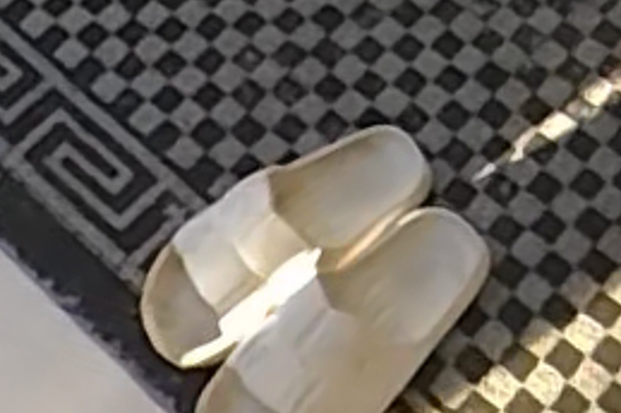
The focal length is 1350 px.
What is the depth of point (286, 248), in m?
0.954
